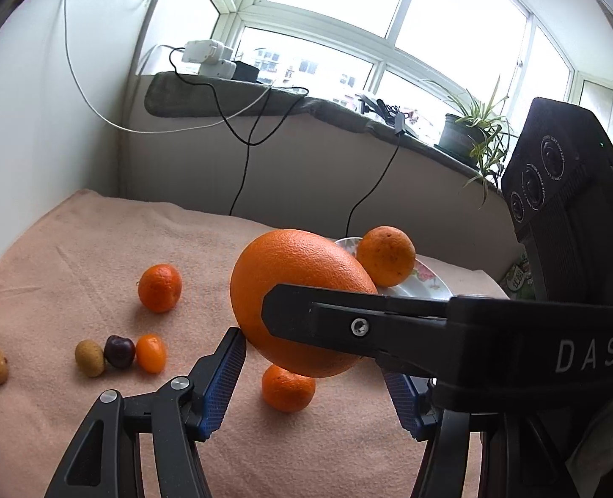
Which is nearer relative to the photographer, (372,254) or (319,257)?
(319,257)

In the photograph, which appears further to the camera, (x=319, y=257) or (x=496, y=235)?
(x=496, y=235)

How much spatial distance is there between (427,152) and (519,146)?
0.446m

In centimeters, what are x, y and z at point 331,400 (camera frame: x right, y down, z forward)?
(1.9, 11.4, 17.2)

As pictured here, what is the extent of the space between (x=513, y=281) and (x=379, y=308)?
0.956 metres

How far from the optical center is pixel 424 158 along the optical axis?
19.15 inches

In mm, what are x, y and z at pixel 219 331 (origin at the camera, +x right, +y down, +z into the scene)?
(-72, 68, 198)

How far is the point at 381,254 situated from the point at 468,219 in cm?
46.2

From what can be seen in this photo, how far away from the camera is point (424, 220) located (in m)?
0.567

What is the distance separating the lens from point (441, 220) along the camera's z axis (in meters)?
0.574

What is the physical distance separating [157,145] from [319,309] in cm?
48.6

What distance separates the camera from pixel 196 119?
1.288ft

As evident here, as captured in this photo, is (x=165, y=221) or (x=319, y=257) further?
(x=165, y=221)

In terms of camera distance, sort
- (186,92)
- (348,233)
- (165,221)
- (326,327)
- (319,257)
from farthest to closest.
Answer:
(348,233)
(186,92)
(165,221)
(319,257)
(326,327)

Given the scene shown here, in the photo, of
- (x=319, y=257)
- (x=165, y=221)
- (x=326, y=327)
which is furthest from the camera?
(x=165, y=221)

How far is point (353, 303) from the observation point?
0.242ft

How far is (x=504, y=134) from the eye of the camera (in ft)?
1.584

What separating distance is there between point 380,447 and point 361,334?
14.9cm

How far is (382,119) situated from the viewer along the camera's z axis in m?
0.674

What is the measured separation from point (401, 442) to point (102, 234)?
1.209 feet

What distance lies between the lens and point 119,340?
0.456 feet

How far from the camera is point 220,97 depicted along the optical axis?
0.377 metres

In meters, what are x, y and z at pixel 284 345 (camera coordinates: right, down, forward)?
(-0.009, 0.039, 0.100)
